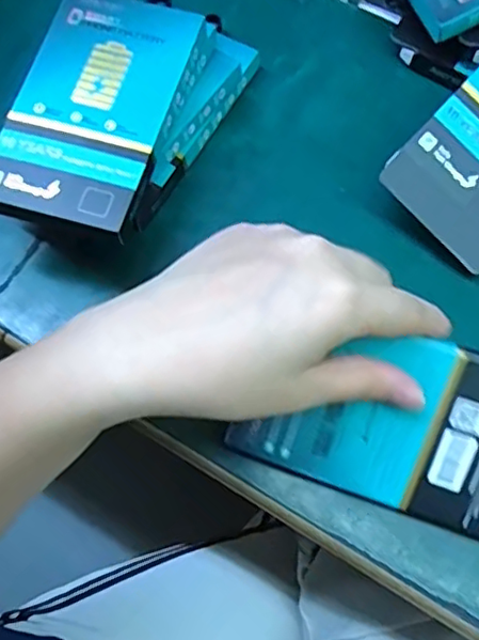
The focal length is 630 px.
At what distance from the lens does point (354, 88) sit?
15.59 inches

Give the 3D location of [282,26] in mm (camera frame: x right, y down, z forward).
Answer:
(27, -188, 413)

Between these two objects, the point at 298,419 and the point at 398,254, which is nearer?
the point at 298,419

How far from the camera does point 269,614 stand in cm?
44.6

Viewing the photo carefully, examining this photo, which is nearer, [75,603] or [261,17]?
[261,17]

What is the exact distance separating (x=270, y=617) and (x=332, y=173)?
12.20 inches

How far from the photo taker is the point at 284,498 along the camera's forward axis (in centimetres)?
30.3

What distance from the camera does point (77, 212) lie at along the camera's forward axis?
0.30 meters

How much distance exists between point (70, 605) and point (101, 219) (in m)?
0.32

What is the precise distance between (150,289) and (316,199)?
15.1 centimetres

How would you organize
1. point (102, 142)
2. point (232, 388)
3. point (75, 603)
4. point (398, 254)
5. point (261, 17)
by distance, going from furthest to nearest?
point (75, 603) > point (261, 17) > point (398, 254) > point (102, 142) > point (232, 388)

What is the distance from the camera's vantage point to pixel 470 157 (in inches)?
13.24

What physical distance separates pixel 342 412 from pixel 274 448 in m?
0.04

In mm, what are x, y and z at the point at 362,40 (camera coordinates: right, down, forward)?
(78, -178, 411)

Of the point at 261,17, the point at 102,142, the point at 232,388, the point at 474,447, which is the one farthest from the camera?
the point at 261,17

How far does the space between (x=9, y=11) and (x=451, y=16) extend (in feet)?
0.94

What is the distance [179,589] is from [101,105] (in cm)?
33.4

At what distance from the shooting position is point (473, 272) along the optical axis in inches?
13.29

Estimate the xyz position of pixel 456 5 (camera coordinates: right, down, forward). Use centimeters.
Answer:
(12.0, -17.3, 35.7)

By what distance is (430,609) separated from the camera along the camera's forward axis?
0.28m

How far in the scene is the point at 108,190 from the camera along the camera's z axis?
305 mm

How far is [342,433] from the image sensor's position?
29.0 cm

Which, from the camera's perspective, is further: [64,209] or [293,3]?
[293,3]
